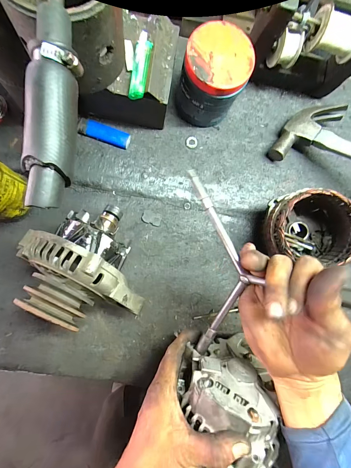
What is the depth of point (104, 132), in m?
0.39
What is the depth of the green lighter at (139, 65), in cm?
32.3
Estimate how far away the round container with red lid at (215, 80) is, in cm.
36.6
